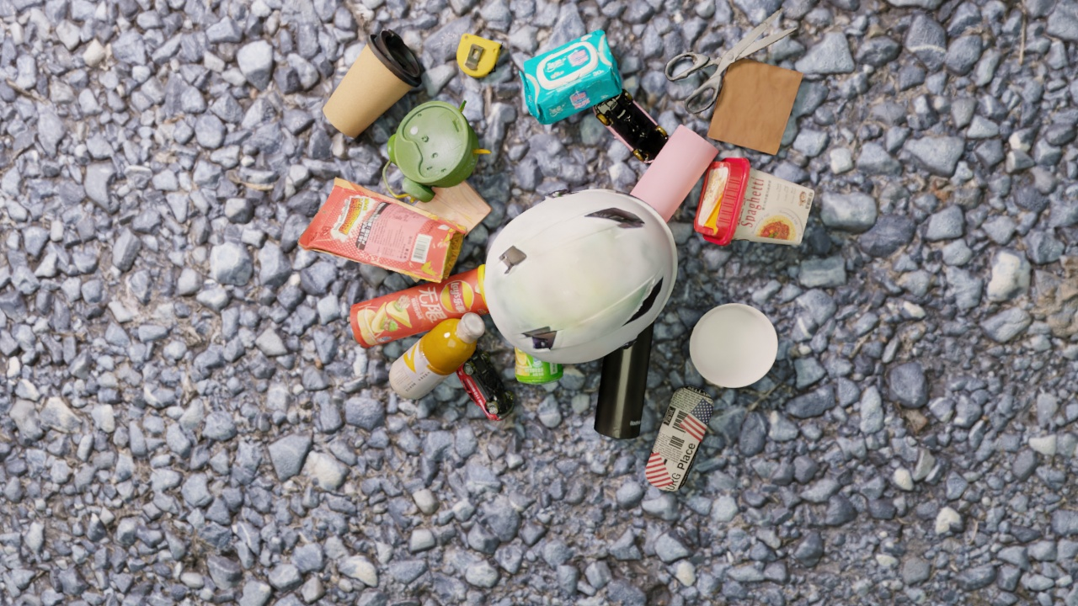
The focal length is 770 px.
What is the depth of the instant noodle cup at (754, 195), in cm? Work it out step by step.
Edge pixels: (699, 200), (813, 200)
Physical span across the line of sight ≈ 15.4 cm
Apparent span = 813 - 699 = 114 px
Depth = focal length * physical span / apparent span = 770 * 15.4 / 114 = 104.0 cm
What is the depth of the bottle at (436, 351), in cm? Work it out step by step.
Edge pixels: (393, 389), (481, 318)
Physical span across the line of sight ≈ 16.1 cm
Apparent span = sqrt((481 - 393)^2 + (389 - 318)^2) = 113 px
Depth = focal length * physical span / apparent span = 770 * 16.1 / 113 = 109.7 cm
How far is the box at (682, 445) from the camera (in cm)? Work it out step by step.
Edge pixels: (698, 388), (660, 489)
Physical span across the line of sight ≈ 15.9 cm
Apparent span = sqrt((698 - 660)^2 + (489 - 388)^2) = 108 px
Depth = focal length * physical span / apparent span = 770 * 15.9 / 108 = 113.4 cm
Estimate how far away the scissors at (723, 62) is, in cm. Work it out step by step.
Edge pixels: (667, 79), (782, 10)
Physical span across the line of sight ≈ 18.0 cm
Apparent span = sqrt((782 - 667)^2 + (79 - 10)^2) = 134 px
Depth = focal length * physical span / apparent span = 770 * 18.0 / 134 = 103.4 cm
